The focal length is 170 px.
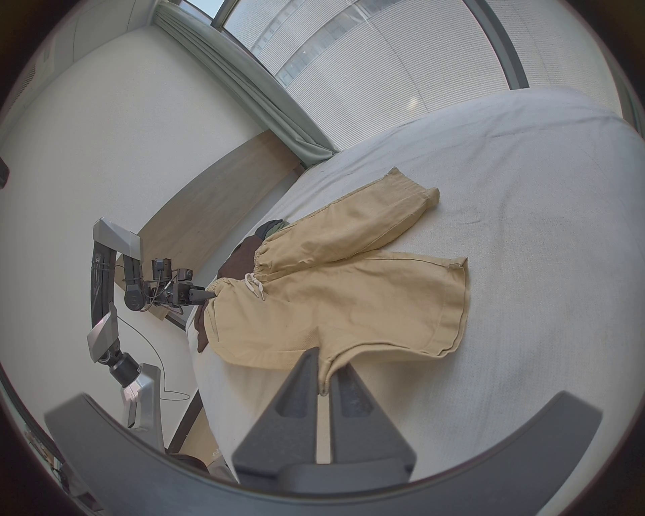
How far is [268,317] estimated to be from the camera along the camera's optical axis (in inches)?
11.67

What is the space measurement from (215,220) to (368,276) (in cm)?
100.9

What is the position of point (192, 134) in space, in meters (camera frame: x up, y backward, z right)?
(0.828, -0.845, -0.859)

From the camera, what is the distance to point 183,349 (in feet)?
2.551

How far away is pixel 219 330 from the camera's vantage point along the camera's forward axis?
27.7cm

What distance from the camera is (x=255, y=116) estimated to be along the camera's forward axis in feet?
3.547

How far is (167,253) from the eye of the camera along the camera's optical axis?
74.9 cm

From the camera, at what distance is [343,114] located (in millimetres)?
1000

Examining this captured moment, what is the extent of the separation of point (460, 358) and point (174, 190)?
4.271 ft

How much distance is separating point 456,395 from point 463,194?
0.273 meters

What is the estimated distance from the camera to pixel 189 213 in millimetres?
835

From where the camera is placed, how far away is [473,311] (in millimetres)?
128

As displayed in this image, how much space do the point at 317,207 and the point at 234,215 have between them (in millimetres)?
697

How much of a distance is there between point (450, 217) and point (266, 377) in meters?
0.364

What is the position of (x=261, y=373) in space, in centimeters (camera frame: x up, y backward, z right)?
(-18.6, -24.4, -9.6)

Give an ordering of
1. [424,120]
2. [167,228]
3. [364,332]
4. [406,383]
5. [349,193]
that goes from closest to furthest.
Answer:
[406,383]
[364,332]
[349,193]
[424,120]
[167,228]

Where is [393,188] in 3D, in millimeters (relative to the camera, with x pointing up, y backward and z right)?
(150, -345, 158)

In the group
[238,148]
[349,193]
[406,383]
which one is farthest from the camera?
[238,148]

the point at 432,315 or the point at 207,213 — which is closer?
the point at 432,315

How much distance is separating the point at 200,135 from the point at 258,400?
1.434 metres

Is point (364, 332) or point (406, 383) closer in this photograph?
point (406, 383)

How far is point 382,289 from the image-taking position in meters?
0.214

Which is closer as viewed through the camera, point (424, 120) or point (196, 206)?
point (424, 120)
